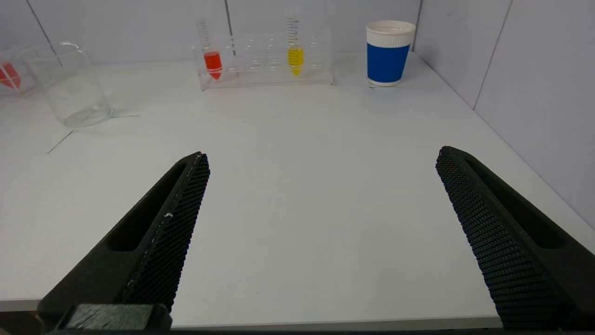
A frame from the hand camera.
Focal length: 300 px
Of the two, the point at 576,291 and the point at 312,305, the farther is the point at 312,305.
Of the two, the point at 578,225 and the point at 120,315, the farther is the point at 578,225.
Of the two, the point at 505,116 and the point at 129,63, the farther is the point at 129,63.
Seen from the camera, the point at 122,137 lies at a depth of forty-two centimetres.
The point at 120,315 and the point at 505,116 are forty-four centimetres apart.
